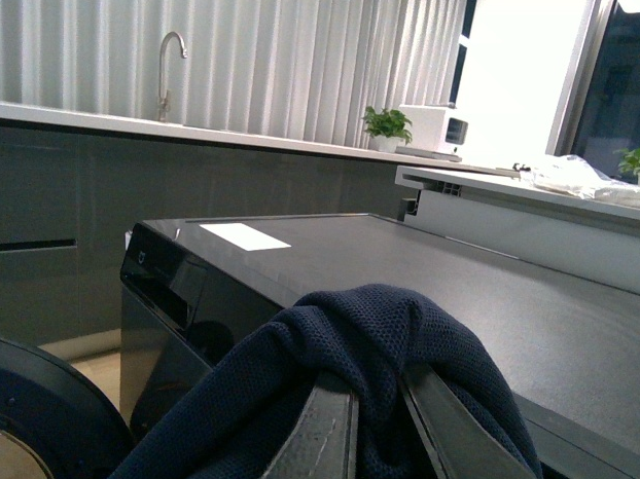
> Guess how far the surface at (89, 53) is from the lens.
approximately 1619 millimetres
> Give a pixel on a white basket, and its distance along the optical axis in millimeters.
The camera can't see the white basket from here.
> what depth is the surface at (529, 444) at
approximately 92 millimetres
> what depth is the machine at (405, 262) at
approximately 583 millimetres
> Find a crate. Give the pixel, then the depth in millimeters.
I don't see a crate.
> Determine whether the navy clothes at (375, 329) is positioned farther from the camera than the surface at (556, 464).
nope
